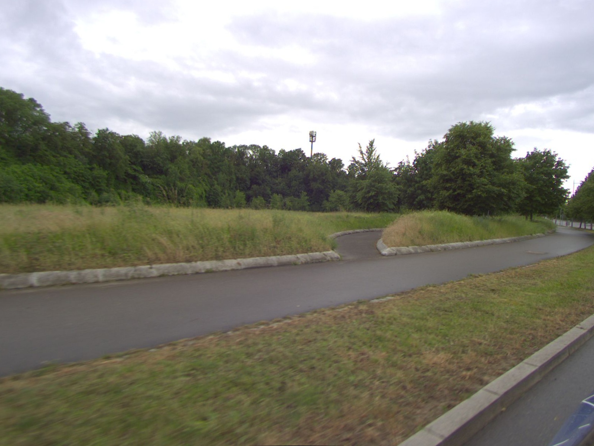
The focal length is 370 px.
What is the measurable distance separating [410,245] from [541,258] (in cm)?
432

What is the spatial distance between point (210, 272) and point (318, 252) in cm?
358

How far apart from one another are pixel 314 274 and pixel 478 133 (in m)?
23.2

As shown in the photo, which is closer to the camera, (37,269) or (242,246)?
(37,269)

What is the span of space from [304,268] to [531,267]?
6636 mm

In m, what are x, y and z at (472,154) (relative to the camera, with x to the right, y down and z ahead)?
(12.11, -4.55, 25.41)

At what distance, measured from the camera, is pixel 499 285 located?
24.8 feet

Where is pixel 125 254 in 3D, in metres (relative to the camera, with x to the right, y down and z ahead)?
(-3.57, 0.62, 7.70)

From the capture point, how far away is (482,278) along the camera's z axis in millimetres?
8207

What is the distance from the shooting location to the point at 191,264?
813cm

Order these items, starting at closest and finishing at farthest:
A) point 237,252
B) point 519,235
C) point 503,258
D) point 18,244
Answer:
point 18,244 → point 237,252 → point 503,258 → point 519,235

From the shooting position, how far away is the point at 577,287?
7832 millimetres

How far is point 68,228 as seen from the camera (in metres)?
7.81

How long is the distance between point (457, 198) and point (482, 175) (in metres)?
2.45

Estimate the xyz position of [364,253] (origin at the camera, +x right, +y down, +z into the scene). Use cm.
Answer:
(237, 101, 1283)

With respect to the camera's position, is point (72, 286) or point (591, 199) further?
point (591, 199)

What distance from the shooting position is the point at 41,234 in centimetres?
730

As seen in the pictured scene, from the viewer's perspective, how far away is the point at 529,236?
962 inches

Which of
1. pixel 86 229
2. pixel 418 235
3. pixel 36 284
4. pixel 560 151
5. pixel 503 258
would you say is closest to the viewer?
pixel 36 284

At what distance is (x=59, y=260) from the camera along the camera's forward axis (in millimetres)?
6961

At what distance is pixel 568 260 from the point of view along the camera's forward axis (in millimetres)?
12446

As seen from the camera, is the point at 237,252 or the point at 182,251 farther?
the point at 237,252

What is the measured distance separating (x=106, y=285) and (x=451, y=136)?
27.3 meters
